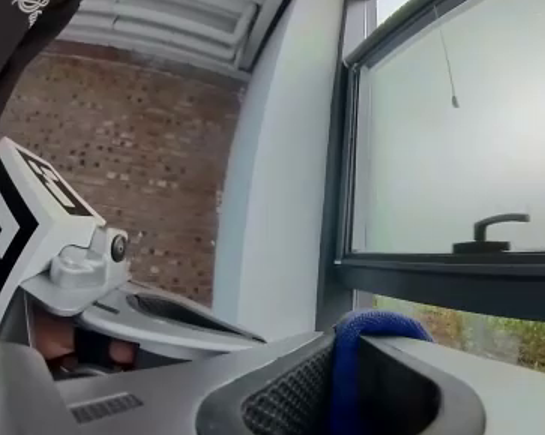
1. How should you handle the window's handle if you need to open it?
Grip the lever firmly and turn it gently, without forcing it.
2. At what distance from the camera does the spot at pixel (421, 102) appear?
48.8 cm
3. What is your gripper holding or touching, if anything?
A blue cloth
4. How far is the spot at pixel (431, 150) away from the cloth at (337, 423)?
57.3 cm
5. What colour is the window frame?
The window frame is dark grey.
